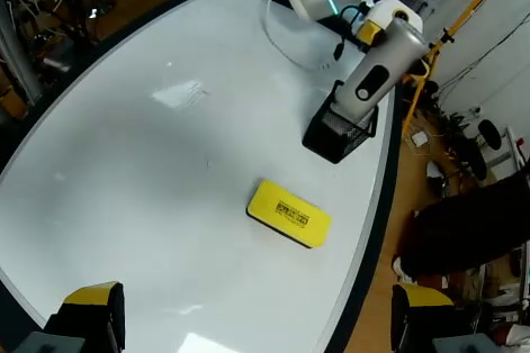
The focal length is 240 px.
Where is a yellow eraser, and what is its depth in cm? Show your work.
Position in the image: (272, 205)
Opposite edges: (254, 195), (325, 234)
Span in the image = √((325 − 254)² + (234 − 195)²) = 81 px
Actual span ≈ 10.8 cm
Distance from the camera = focal length × actual span ÷ span in the image = 240 × 10.8 ÷ 81 = 32.0 cm
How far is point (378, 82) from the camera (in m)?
0.23
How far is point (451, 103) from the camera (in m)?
1.88
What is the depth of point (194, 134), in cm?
33.4
